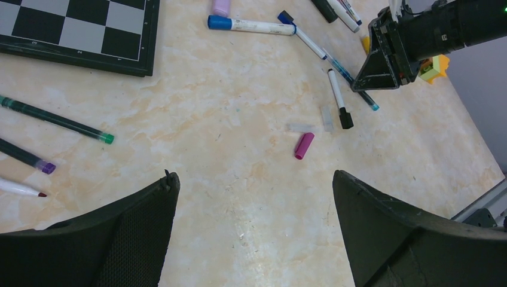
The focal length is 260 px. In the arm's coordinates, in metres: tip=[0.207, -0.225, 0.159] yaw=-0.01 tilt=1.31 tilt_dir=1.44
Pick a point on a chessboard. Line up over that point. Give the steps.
Chessboard: at (95, 34)
Going straight down, the gripper lands at: (201, 213)
Gap right in the picture ≈ -0.133 m
Gap up in the picture ≈ 0.170 m
Picture right, in the arm's axes = (cos(yaw), sin(yaw)) = (cos(-0.01), sin(-0.01)) = (1.000, -0.010)
Picture up, in the arm's axes = (-sin(yaw), cos(yaw)) = (0.010, 1.000)
Move = gap right × picture right + gap up × picture up = -0.133 × (1.000, -0.010) + 0.170 × (0.010, 1.000) = (-0.131, 0.171) m
Target = tip + move = (0.207, -0.225) + (-0.131, 0.171) = (0.076, -0.054) m
Length of the move = √((-0.131)² + 0.171²) = 0.215 m
Lined up to begin with (within 0.02 m)? 0.215 ≥ 0.02, so no
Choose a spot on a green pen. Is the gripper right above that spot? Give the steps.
Green pen: at (13, 104)
Going straight down, the gripper lands at: (201, 213)
Gap right in the picture ≈ -0.179 m
Gap up in the picture ≈ 0.081 m
Picture right, in the arm's axes = (cos(yaw), sin(yaw)) = (cos(-0.01), sin(-0.01)) = (1.000, -0.010)
Picture up, in the arm's axes = (-sin(yaw), cos(yaw)) = (0.010, 1.000)
Move = gap right × picture right + gap up × picture up = -0.179 × (1.000, -0.010) + 0.081 × (0.010, 1.000) = (-0.178, 0.083) m
Target = tip + move = (0.207, -0.225) + (-0.178, 0.083) = (0.029, -0.142) m
Length of the move = √((-0.178)² + 0.083²) = 0.196 m
Lined up (within 0.02 m)? 0.196 ≥ 0.02, so no
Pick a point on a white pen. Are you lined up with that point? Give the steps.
White pen: at (25, 191)
Going straight down, the gripper lands at: (201, 213)
Gap right in the picture ≈ -0.150 m
Gap up in the picture ≈ 0.006 m
Picture right, in the arm's axes = (cos(yaw), sin(yaw)) = (cos(-0.01), sin(-0.01)) = (1.000, -0.010)
Picture up, in the arm's axes = (-sin(yaw), cos(yaw)) = (0.010, 1.000)
Move = gap right × picture right + gap up × picture up = -0.150 × (1.000, -0.010) + 0.006 × (0.010, 1.000) = (-0.150, 0.007) m
Target = tip + move = (0.207, -0.225) + (-0.150, 0.007) = (0.057, -0.218) m
Length of the move = √((-0.150)² + 0.007²) = 0.150 m
Lined up (within 0.02 m)? 0.150 ≥ 0.02, so no
